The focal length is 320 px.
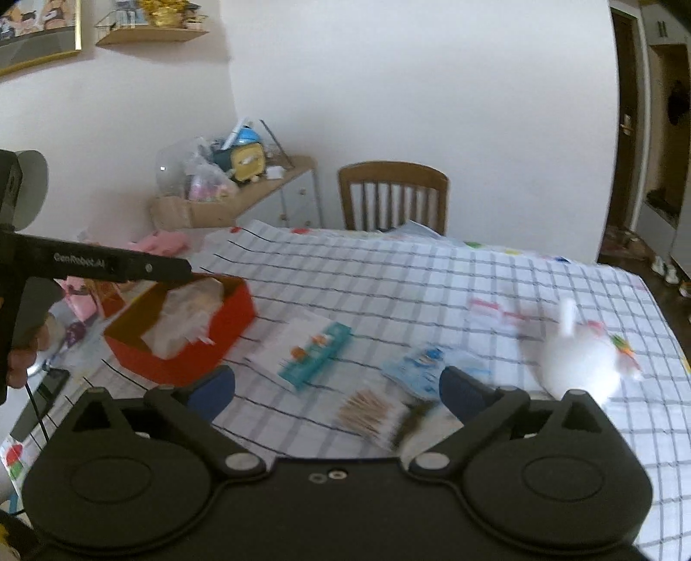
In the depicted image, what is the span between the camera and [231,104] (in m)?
1.192

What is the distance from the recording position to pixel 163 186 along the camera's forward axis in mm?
838

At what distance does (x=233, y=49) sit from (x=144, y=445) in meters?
1.557

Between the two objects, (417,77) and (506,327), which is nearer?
(506,327)

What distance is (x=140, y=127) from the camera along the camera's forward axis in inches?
31.33

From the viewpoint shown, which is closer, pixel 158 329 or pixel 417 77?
pixel 158 329

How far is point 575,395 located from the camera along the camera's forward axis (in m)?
0.075

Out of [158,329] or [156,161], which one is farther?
[156,161]

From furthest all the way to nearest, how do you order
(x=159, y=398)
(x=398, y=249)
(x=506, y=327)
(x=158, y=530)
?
(x=398, y=249) → (x=506, y=327) → (x=159, y=398) → (x=158, y=530)

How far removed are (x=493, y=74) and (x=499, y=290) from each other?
925 millimetres

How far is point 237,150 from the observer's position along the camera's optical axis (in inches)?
40.50

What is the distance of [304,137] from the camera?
1235 mm

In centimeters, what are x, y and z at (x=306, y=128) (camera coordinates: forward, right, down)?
(120.7, -13.5, -69.1)

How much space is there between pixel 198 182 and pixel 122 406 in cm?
94.1

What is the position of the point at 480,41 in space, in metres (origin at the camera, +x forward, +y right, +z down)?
(0.795, 0.503, -0.904)

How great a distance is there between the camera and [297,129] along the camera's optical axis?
4.004ft

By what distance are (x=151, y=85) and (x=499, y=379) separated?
1244mm

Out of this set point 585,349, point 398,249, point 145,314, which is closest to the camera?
point 585,349

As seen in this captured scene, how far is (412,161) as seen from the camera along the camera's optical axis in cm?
116.0

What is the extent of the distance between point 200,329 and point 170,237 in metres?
0.499

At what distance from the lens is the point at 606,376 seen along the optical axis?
230 millimetres

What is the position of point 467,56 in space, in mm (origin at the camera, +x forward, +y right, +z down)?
(851, 458, -853)

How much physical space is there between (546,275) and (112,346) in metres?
0.714
